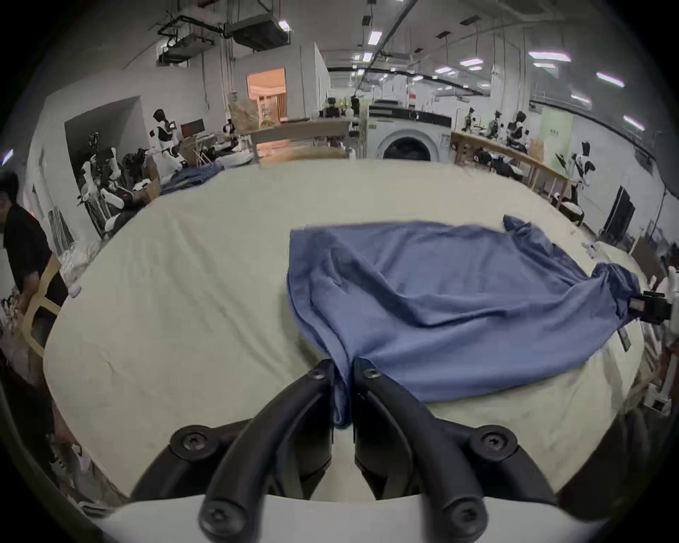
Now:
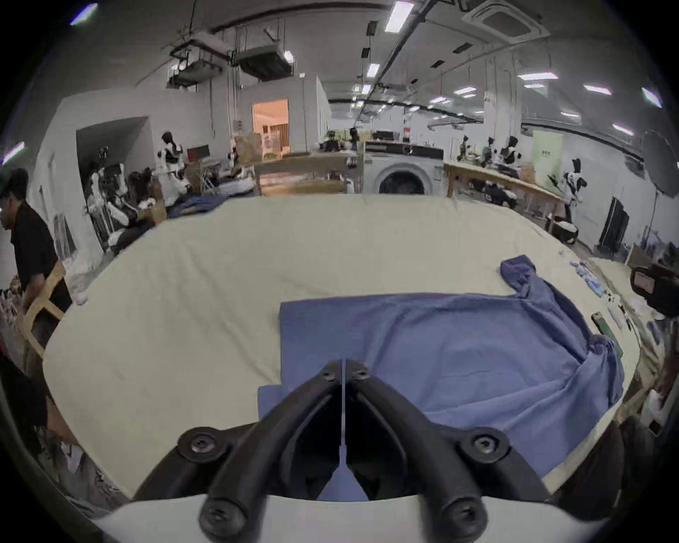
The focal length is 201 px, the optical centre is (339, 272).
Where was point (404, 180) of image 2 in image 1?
[409, 149]
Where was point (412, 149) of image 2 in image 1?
[419, 114]
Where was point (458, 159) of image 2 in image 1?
[464, 131]
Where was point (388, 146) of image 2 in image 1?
[394, 111]
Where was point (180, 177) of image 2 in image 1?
[175, 154]
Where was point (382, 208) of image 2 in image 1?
[389, 171]
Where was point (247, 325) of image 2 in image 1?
[244, 303]
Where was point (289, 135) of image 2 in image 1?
[287, 104]
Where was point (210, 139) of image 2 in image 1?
[204, 113]
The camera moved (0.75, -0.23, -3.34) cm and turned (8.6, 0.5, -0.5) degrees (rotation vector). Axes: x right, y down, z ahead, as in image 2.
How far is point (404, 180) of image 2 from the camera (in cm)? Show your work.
Same point in image 1: (409, 149)
Lens distortion: too large to triangulate
Depth by eye ~ 128.9 cm
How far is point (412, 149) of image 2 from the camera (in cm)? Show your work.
Same point in image 1: (419, 114)
Lens distortion: too large to triangulate
Depth by eye ~ 112.8 cm
